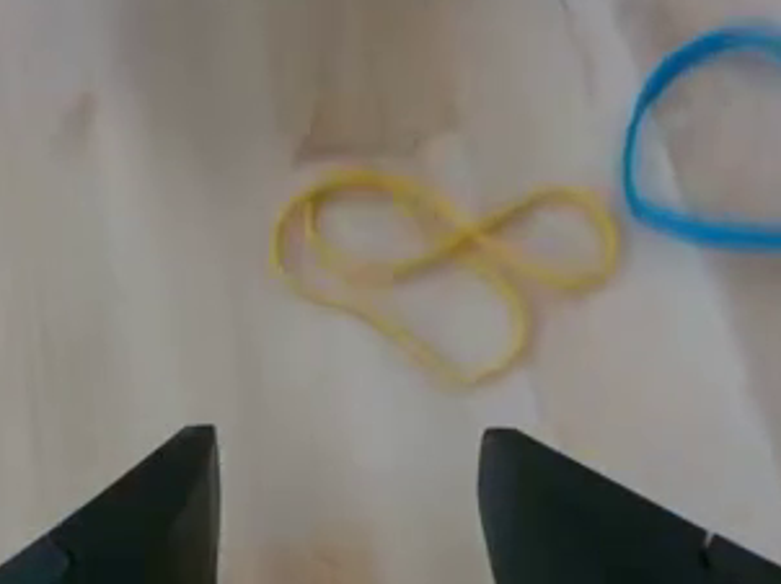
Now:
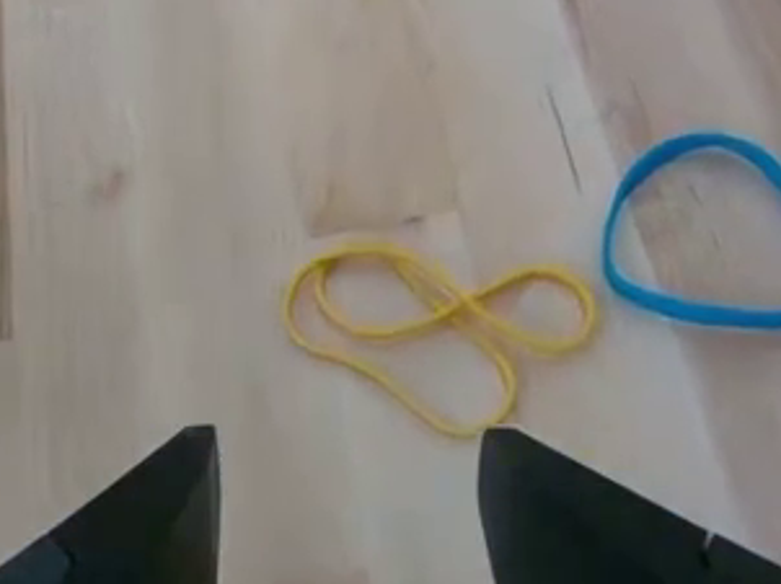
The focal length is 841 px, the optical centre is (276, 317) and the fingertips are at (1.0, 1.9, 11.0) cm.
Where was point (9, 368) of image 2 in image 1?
out of view
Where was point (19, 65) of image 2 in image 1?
out of view
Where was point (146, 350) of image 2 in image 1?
[126, 302]
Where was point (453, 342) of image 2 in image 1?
[458, 278]
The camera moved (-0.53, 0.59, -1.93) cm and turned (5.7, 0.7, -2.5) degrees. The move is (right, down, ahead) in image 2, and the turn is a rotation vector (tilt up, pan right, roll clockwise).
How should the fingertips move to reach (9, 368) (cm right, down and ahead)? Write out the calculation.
Same point in image 1: out of view, so can't triangulate
Depth by eye: about 23.7 cm
Right of the camera = (x - centre x) * depth / focal length = (9 - 276) * 23.7 / 841 = -7.5 cm
Down from the camera = (y - centre y) * depth / focal length = (368 - 317) * 23.7 / 841 = 1.4 cm
From the fingertips = (right, down, depth) - fingertips = (-7.5, 1.4, 23.7) - (1.0, 1.9, 11.0) = (-8.5, -0.5, 12.7) cm
Would the fingertips close on that exact spot? no
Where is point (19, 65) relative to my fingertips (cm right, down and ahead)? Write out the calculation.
Same point in image 1: out of view, so can't triangulate
Depth by eye: about 27.5 cm
Right of the camera = (x - centre x) * depth / focal length = (19 - 276) * 27.5 / 841 = -8.4 cm
Down from the camera = (y - centre y) * depth / focal length = (65 - 317) * 27.5 / 841 = -8.2 cm
From the fingertips = (right, down, depth) - fingertips = (-8.4, -8.2, 27.5) - (1.0, 1.9, 11.0) = (-9.4, -10.1, 16.5) cm
Would the fingertips close on that exact spot? no
